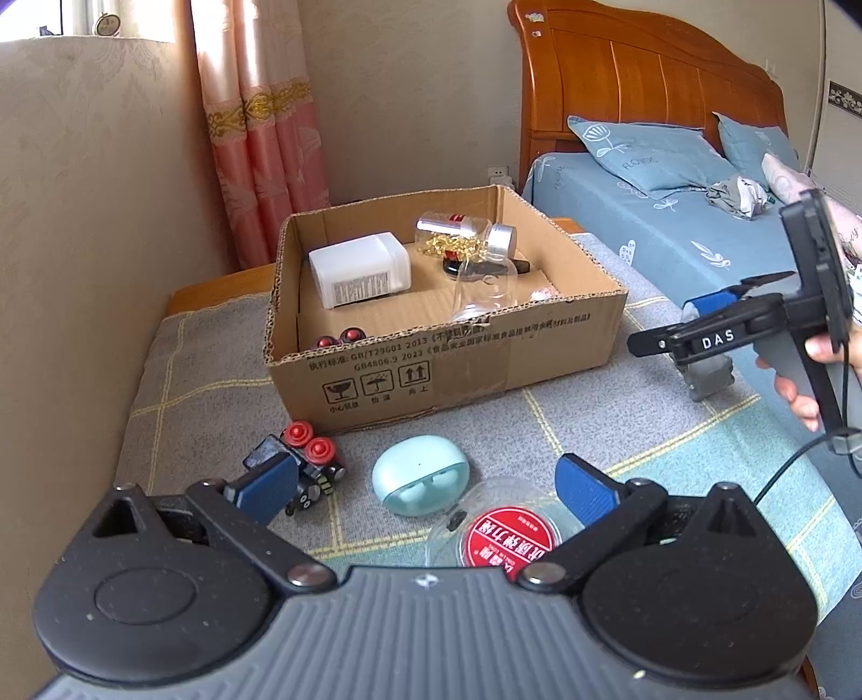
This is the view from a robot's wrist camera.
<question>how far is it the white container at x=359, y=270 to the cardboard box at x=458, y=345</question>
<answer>Close to 13.8 centimeters.</answer>
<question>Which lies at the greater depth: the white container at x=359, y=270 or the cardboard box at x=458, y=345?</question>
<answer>The white container, it's more distant.</answer>
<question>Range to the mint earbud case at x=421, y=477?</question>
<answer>Approximately 22.7 centimeters.</answer>
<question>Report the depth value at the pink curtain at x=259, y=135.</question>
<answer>About 55.5 centimeters.</answer>
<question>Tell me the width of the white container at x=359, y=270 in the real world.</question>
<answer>8.5 centimeters</answer>
